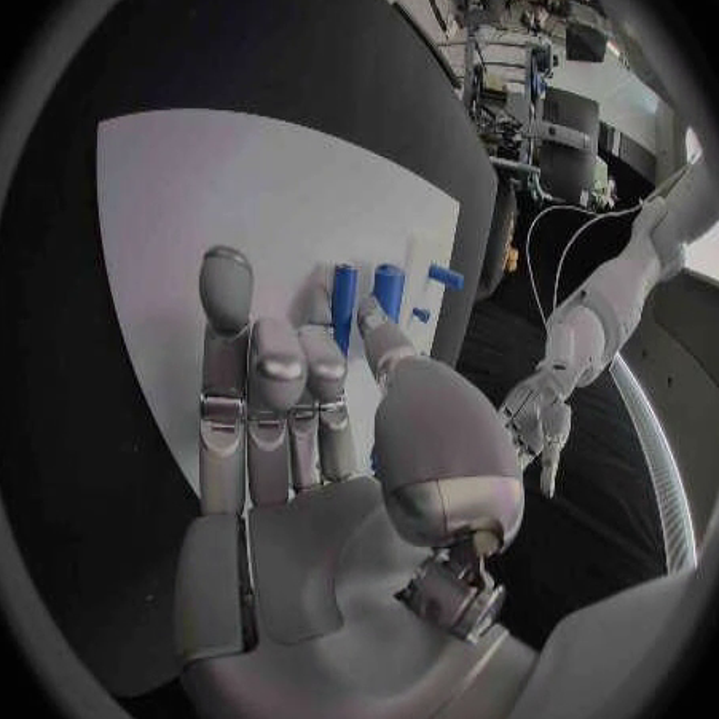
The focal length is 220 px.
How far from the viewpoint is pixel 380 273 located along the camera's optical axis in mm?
149

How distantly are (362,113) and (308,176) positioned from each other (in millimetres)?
63

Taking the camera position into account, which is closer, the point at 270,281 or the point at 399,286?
the point at 270,281

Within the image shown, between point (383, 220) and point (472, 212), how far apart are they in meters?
0.325

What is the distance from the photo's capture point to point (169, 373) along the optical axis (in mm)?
81

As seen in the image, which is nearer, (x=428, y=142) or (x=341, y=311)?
(x=341, y=311)

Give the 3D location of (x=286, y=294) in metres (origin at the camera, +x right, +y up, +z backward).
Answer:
(-0.044, 0.031, -0.122)

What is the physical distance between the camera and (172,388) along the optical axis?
0.084 m

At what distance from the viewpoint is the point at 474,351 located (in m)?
1.677

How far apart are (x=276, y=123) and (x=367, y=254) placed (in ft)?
0.333

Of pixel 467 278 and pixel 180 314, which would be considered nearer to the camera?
pixel 180 314

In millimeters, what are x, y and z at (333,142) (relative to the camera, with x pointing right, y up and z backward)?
(-15, 108, -107)

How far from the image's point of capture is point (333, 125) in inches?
4.02

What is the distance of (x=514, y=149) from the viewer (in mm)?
1180

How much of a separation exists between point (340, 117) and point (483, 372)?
1684 mm

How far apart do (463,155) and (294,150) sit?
301 mm

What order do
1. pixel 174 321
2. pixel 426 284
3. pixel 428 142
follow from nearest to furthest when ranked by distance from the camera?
pixel 174 321 < pixel 428 142 < pixel 426 284

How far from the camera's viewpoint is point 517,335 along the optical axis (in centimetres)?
203.6

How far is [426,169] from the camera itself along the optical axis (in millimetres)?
193

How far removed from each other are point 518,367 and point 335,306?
78.50 inches

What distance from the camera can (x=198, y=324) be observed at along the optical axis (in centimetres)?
8.7

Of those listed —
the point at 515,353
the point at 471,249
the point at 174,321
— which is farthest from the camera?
the point at 515,353

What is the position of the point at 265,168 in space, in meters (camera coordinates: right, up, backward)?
(-0.047, 0.077, -0.085)
